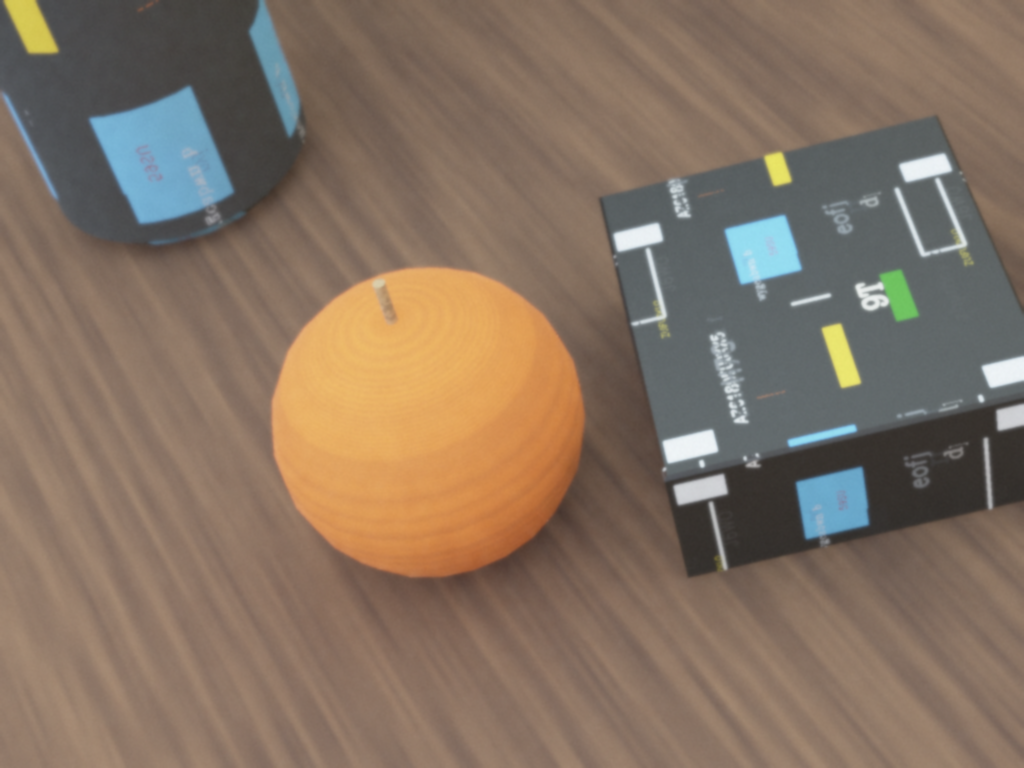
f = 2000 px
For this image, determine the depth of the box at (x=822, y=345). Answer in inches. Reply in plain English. The distance from the camera to the box at (x=822, y=345) is 15.7 inches.
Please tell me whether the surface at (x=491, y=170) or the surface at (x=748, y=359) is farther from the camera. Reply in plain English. Checking the surface at (x=491, y=170) against the surface at (x=748, y=359), the farther from the camera turns out to be the surface at (x=491, y=170).
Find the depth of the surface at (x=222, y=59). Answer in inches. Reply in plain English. The camera is separated from the surface at (x=222, y=59) by 19.1 inches.
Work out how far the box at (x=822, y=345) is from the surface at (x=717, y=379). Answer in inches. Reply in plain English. The real-world distance between the box at (x=822, y=345) and the surface at (x=717, y=379) is approximately 0.9 inches.
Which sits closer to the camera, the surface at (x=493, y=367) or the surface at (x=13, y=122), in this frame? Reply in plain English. Looking at the surface at (x=493, y=367) and the surface at (x=13, y=122), the camera sits closer to the surface at (x=493, y=367).
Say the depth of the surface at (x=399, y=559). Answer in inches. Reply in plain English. The surface at (x=399, y=559) sits 15.5 inches from the camera.
